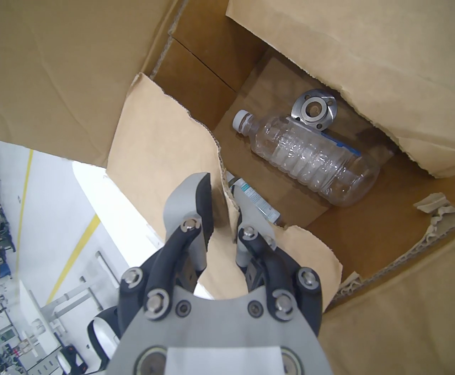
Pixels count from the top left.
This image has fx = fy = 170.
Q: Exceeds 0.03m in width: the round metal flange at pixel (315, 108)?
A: yes
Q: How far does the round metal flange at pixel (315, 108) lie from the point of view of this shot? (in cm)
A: ~22.7cm
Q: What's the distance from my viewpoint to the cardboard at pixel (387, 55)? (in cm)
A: ~9.8cm
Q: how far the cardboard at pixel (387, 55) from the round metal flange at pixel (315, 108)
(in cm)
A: ~13.1cm
